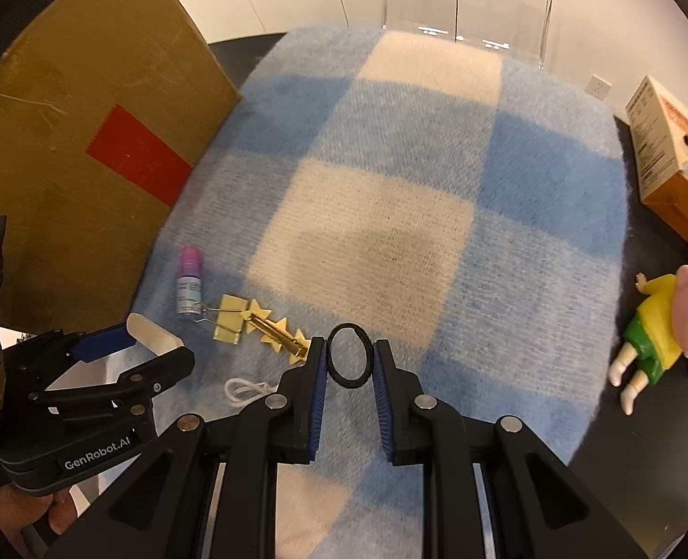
For this image, is the spot at pixel 181,102 less than 40 cm away from the camera? True or false? Answer: True.
In this picture, how far from the camera is the spot at pixel 507,243? Answer: Approx. 16.1 cm.
Is distance camera to the spot at pixel 308,201 smaller than 30 cm? True or false? Answer: True.
If you measured straight from the spot at pixel 102,246 to the spot at pixel 181,102 with a ruler, what would you get? Answer: Approx. 13.7 cm.
What's the depth of the spot at pixel 267,308 in this frame? Answer: Approx. 18.7 cm.
Checking: how far is the spot at pixel 102,246 from my camera right now? Answer: Approx. 16.5 cm.
Is distance camera to the spot at pixel 477,241 smaller than 10 cm? True or false? Answer: False.
